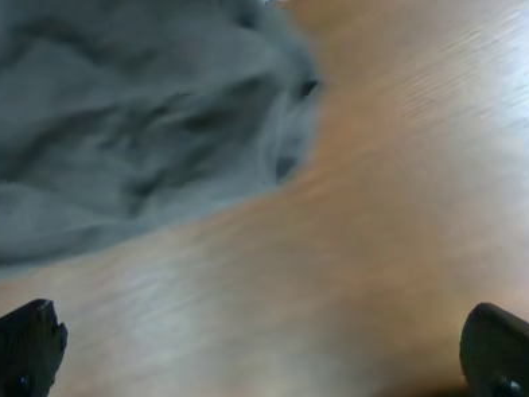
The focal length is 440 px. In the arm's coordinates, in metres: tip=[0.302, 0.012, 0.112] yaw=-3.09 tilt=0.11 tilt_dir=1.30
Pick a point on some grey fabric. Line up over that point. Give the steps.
Grey fabric: at (65, 100)
Where the gripper would land: (272, 108)
Gap right in the picture ≈ -0.096 m
Gap up in the picture ≈ 0.001 m
Picture right, in the arm's axes = (cos(yaw), sin(yaw)) = (cos(-3.09), sin(-3.09)) = (-0.999, -0.052)
Picture up, in the arm's axes = (-sin(yaw), cos(yaw)) = (0.052, -0.999)
Move = gap right × picture right + gap up × picture up = -0.096 × (-0.999, -0.052) + 0.001 × (0.052, -0.999) = (0.096, 0.004) m
Target = tip + move = (0.302, 0.012) + (0.096, 0.004) = (0.398, 0.016) m
Distance to move = √(0.096² + 0.004²) = 0.096 m
Lined up already (within 0.02 m)? 0.096 ≥ 0.02, so no
